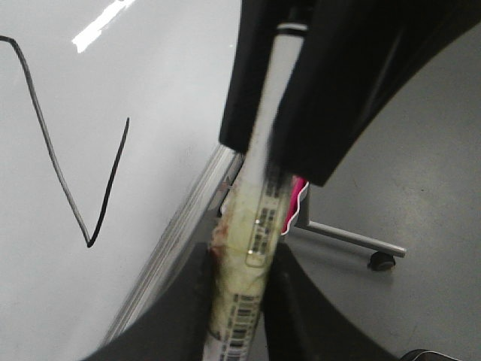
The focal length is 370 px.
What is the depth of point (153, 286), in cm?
24.3
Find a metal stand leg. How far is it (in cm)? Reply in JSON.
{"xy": [353, 239], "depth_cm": 107.8}
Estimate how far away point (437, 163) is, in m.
1.237
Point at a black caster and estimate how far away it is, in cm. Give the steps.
Position in the image: (382, 260)
Edges: (379, 271), (385, 252)
Apparent span = √((385 − 379)² + (271 − 252)²) = 20 px
Actual span ≈ 5.6 cm
Depth = focal length × actual span / apparent span = 370 × 5.6 / 20 = 103.6 cm
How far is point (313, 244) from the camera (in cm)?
110.6
